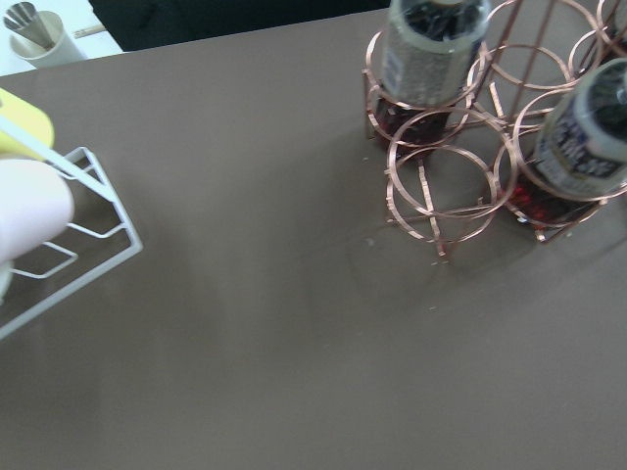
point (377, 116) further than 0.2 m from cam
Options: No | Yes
Yes
